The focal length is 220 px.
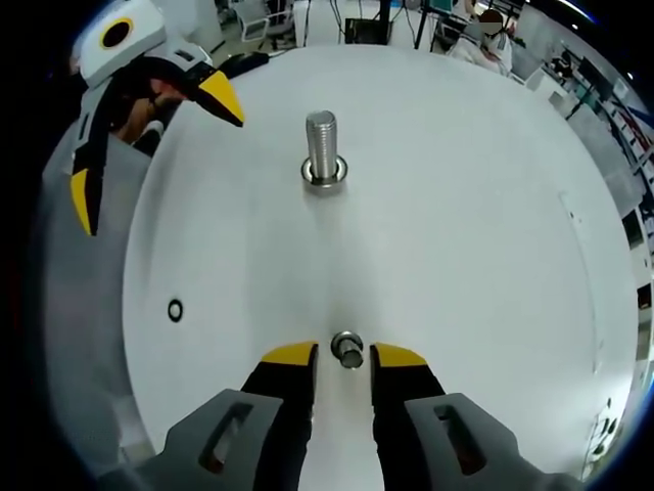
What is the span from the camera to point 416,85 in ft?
0.797

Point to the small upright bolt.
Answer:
(347, 349)

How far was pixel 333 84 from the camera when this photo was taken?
0.235 m

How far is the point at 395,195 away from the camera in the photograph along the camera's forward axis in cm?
17.0

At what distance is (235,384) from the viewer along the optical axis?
121 millimetres

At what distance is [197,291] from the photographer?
143 mm

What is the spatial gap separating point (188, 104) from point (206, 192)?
24.5 centimetres

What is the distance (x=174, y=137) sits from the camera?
0.212 m

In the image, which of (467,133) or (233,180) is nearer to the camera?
(233,180)

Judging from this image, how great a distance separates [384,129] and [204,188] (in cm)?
19.1

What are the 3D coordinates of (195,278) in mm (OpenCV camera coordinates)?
(-111, 23, 147)

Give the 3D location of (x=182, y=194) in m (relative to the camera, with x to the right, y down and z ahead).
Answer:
(-0.154, -0.056, 0.175)

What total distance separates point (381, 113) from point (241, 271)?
0.221 metres

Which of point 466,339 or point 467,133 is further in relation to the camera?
point 467,133

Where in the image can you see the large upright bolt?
[322, 146]

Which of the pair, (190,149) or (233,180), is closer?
(233,180)

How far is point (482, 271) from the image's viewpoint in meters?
0.147

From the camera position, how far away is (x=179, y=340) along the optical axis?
129 millimetres

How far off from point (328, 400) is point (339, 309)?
2.53 inches
